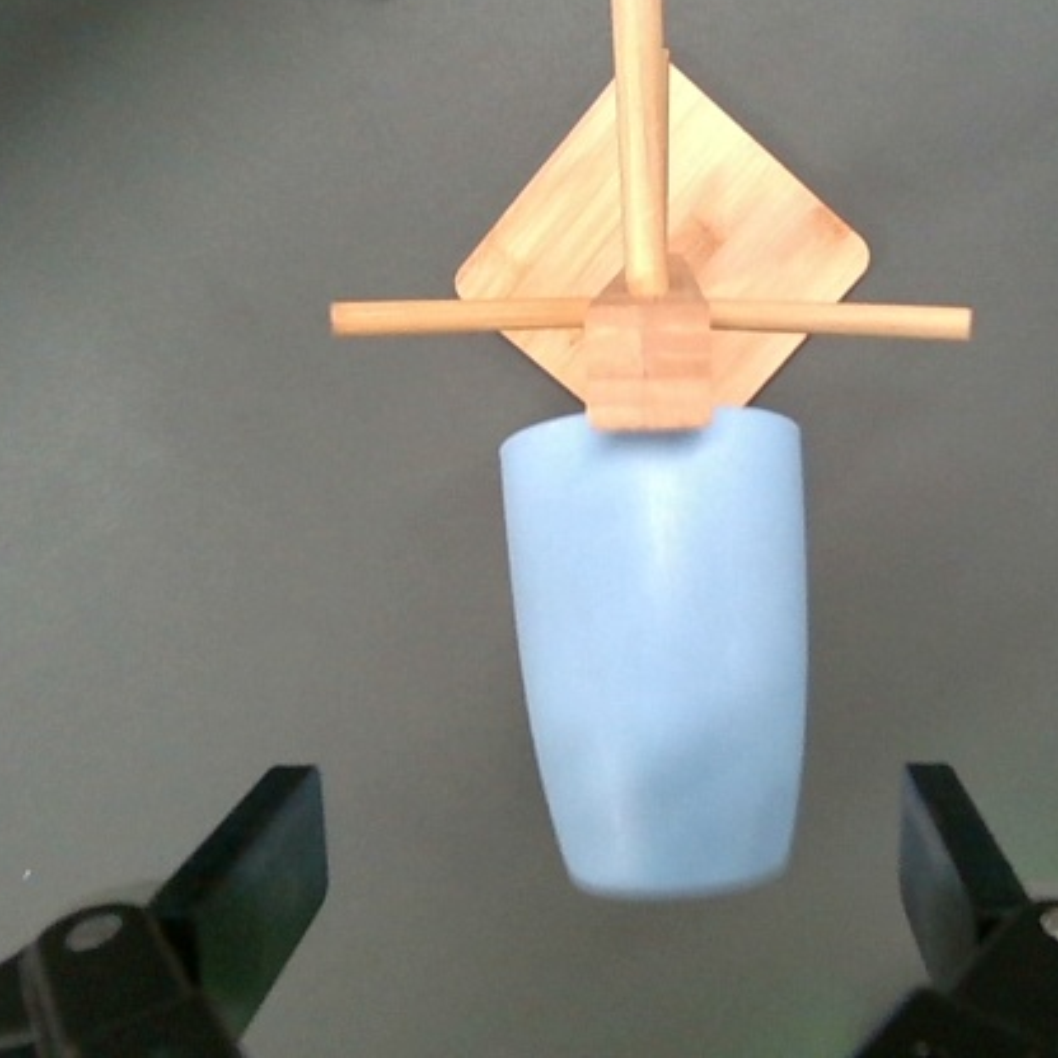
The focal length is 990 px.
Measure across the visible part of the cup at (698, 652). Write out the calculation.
Actual span ≈ 6.9 cm
Opposite edges: (522, 661), (804, 647)
Span in pixels = √((804 − 522)² + (661 − 647)²) = 282 px
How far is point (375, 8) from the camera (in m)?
0.494
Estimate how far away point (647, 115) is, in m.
0.198
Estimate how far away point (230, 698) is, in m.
0.576
